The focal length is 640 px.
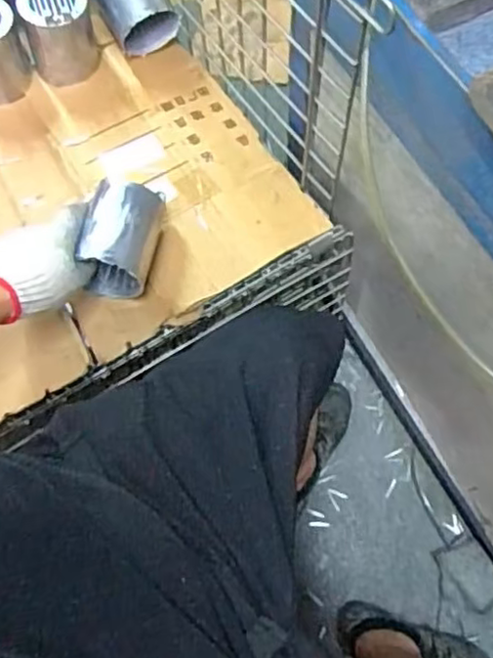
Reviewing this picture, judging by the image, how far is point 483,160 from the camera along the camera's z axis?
54.8 cm

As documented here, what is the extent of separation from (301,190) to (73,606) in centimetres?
61.2

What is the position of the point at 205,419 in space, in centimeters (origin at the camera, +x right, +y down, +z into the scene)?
(-3.9, 8.4, 64.5)

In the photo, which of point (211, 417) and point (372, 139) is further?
point (372, 139)

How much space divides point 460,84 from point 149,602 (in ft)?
1.474

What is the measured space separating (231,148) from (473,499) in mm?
654

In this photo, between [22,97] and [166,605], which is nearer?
[166,605]

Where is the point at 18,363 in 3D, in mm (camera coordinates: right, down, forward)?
(-255, 33, 740)

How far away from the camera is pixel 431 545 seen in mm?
1161

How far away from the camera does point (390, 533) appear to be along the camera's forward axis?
3.858 ft

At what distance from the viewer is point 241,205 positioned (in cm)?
82.8

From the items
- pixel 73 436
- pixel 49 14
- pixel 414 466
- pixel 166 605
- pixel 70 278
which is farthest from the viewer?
pixel 414 466

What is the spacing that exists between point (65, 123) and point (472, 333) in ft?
1.957

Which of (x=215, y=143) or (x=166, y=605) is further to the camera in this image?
(x=215, y=143)

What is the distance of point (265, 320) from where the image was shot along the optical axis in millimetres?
745

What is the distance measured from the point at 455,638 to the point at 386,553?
0.162m

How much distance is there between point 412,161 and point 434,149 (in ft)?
0.185

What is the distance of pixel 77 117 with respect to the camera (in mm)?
870

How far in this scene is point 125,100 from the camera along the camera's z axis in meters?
0.880

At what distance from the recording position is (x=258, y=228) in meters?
0.815

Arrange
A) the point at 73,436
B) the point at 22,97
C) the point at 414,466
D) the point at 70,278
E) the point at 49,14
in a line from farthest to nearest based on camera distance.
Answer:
1. the point at 414,466
2. the point at 22,97
3. the point at 49,14
4. the point at 70,278
5. the point at 73,436

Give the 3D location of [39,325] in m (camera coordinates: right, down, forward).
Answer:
(-0.238, -0.009, 0.756)

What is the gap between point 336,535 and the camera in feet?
3.876
